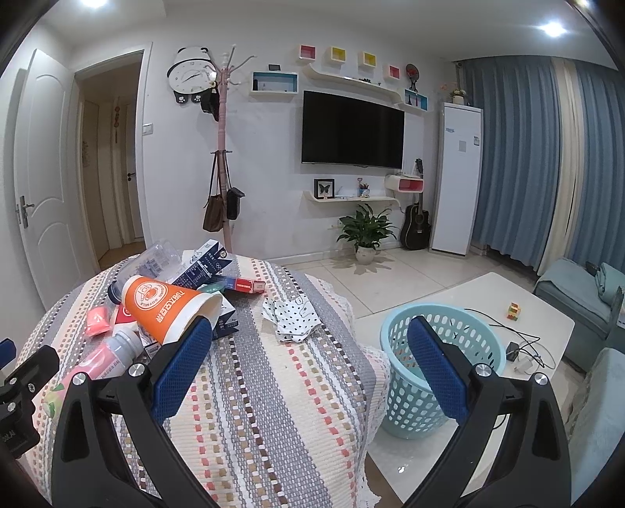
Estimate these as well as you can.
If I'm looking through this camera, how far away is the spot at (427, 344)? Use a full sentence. The estimated depth of the spot at (427, 344) from the camera is 9.0 cm.
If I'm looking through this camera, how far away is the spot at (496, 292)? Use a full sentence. The estimated depth of the spot at (496, 292) from the camera is 97.9 cm.
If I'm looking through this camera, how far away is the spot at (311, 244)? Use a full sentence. The estimated depth of the spot at (311, 244) from the camera is 221.0 cm.
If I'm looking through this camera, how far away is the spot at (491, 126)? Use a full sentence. The estimated depth of the spot at (491, 126) from the camera is 188.0 cm.
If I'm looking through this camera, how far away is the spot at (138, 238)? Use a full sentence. The estimated depth of the spot at (138, 238) from the camera is 279.5 cm.
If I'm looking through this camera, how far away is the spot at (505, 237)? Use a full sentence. The estimated depth of the spot at (505, 237) from the camera is 203.2 cm.
